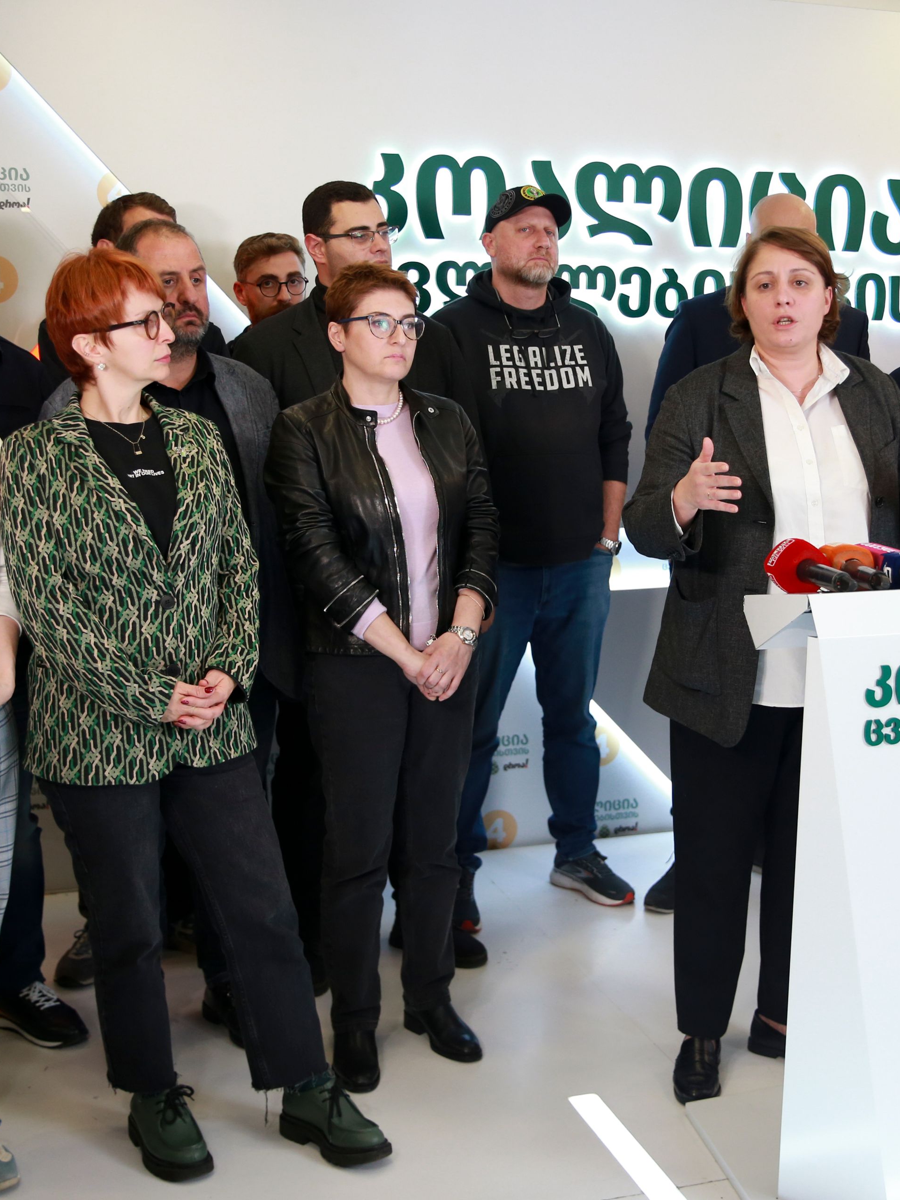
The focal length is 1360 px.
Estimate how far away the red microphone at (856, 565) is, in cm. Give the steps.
Edge pixels: (830, 543), (888, 588)
True span parallel to the image plane ≈ 12.5 cm
Span in pixels = √((888 − 830)² + (588 − 543)²) = 73 px
Depth = focal length × true span ÷ span in pixels = 1360 × 12.5 ÷ 73 = 232.9 cm
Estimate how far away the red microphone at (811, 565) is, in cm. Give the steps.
Edge pixels: (765, 559), (859, 588)
True span parallel to the image plane ≈ 16.9 cm
Span in pixels = √((859 − 765)² + (588 − 559)²) = 98 px
Depth = focal length × true span ÷ span in pixels = 1360 × 16.9 ÷ 98 = 234.5 cm
